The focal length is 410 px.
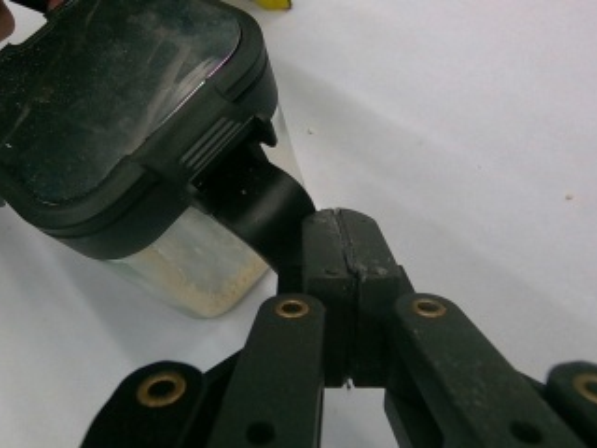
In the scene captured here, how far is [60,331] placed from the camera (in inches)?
6.90

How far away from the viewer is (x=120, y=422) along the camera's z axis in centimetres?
5.0

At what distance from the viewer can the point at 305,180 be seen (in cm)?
18.4

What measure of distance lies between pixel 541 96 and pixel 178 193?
0.17 m

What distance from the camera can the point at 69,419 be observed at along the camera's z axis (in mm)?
157

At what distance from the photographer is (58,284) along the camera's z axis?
0.19 m

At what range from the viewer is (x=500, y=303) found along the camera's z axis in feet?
0.47

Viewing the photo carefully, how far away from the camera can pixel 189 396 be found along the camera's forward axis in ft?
0.18

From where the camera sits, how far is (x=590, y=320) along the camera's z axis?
13.4cm

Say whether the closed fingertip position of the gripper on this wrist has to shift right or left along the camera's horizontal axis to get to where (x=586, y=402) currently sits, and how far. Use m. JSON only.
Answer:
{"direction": "right", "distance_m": 0.027}

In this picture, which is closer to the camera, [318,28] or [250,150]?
[250,150]

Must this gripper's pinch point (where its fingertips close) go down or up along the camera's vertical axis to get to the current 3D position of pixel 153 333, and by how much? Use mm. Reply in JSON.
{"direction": "down", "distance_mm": 38}

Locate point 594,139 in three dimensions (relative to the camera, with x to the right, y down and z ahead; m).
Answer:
(0.122, -0.035, 0.164)

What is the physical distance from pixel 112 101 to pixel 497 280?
0.449 feet

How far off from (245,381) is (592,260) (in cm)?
14.4

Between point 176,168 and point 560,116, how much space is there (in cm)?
16.5

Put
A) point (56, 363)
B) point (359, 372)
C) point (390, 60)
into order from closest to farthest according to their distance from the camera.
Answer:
point (359, 372), point (56, 363), point (390, 60)

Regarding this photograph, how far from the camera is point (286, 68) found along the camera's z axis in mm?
220

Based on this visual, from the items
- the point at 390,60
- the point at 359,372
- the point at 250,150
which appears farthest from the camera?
the point at 390,60

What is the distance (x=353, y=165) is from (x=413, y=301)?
11.8cm

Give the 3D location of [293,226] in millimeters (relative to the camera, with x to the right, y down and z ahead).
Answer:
(-1, 1, 89)

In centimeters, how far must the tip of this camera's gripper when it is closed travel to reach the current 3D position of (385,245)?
2.8

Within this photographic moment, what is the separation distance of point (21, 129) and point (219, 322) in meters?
0.10

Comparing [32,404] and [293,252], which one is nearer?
[293,252]

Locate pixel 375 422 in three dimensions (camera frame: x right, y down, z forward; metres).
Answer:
(0.026, 0.066, 0.134)

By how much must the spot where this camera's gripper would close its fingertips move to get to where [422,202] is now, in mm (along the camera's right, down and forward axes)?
(41, -15, 55)

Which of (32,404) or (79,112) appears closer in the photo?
(79,112)
